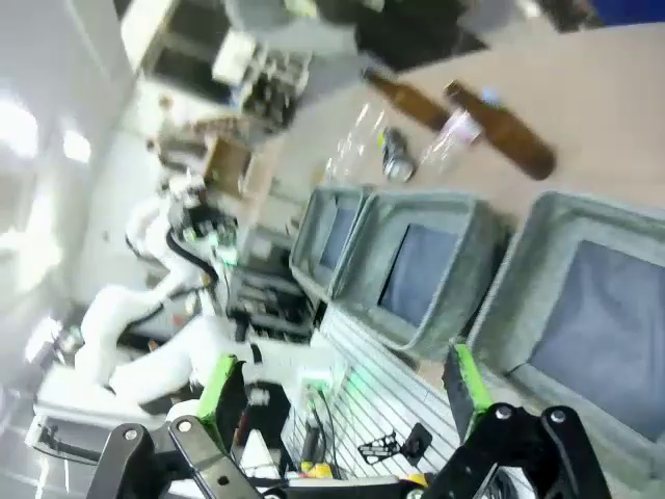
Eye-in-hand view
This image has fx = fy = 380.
<question>Which is at less depth: the surface at (376, 195) or the surface at (19, 151)? Tell me briefly.</question>
<answer>The surface at (376, 195), by the look of it.</answer>
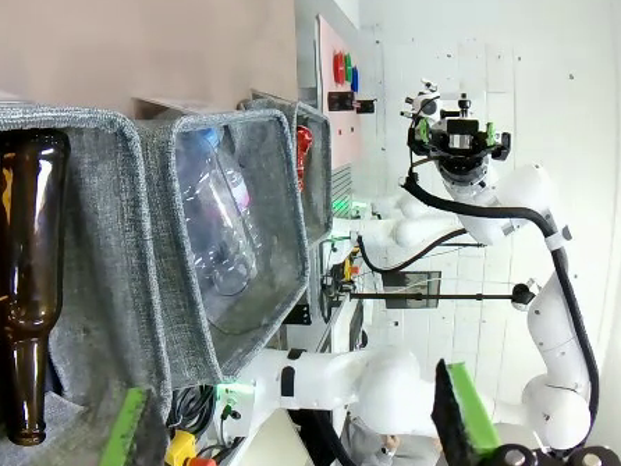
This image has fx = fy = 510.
<question>Which is at less depth: the surface at (350, 91) or the surface at (20, 351)? Tell me briefly.</question>
<answer>The surface at (20, 351), by the look of it.</answer>
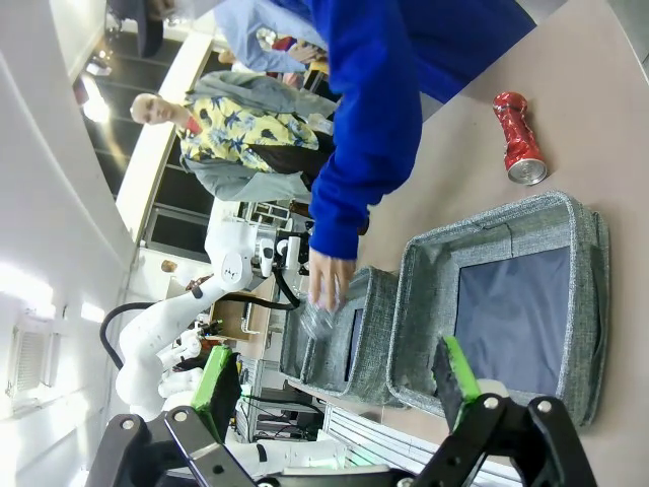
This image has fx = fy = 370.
<question>Which is at less depth: the surface at (146, 206) or the surface at (60, 198)? Tell me briefly.</question>
<answer>The surface at (60, 198), by the look of it.</answer>
